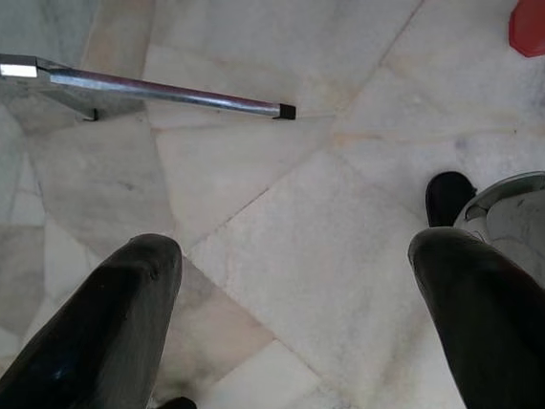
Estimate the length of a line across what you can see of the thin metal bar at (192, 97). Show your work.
Physical size ≈ 32.2 cm
Edge pixels: (49, 73), (281, 113)
Size in the image = √((281 - 49)² + (113 - 73)²) = 235 px
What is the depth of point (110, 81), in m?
0.450
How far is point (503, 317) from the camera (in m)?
0.066
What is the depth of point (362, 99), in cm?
60.3
